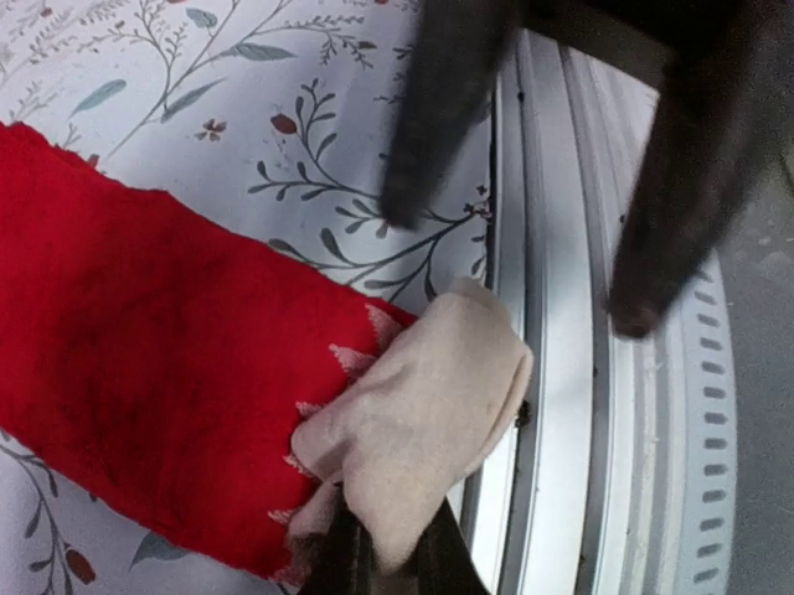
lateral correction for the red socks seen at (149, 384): Left.
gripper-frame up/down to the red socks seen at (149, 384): Up 29 mm.
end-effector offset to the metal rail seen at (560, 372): Right 53 mm / up 8 mm / forward 42 mm.
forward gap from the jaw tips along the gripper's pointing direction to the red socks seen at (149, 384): 8 mm.
